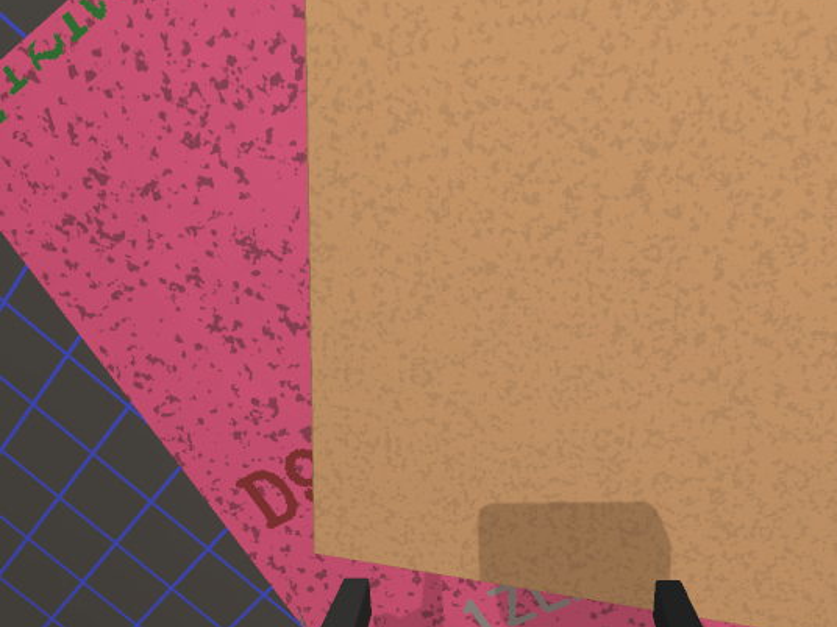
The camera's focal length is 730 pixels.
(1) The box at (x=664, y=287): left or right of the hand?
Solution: Right
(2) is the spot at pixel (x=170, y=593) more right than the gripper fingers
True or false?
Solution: False
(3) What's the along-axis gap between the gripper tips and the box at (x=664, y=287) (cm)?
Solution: 5 cm
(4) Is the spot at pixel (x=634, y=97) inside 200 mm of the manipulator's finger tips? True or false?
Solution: True
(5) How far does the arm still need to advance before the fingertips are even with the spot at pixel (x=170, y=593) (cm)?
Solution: 15 cm
